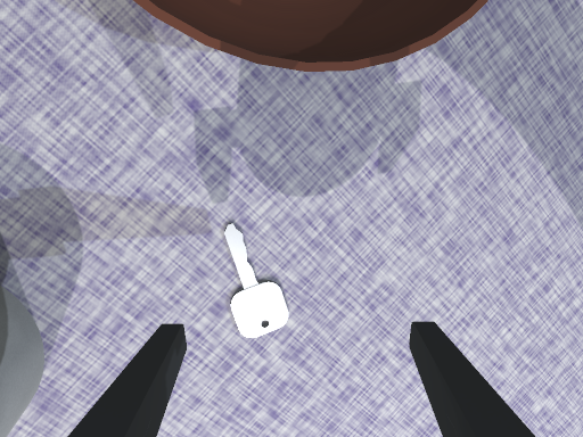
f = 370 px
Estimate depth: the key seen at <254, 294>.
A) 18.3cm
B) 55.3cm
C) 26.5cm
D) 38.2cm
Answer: A
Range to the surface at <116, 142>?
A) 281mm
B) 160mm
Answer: B
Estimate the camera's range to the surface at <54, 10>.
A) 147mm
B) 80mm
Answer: A
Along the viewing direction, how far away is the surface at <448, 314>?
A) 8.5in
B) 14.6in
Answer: A
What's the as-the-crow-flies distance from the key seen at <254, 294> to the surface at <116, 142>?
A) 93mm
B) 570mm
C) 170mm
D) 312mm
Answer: A
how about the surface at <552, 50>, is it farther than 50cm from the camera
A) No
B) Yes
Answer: A
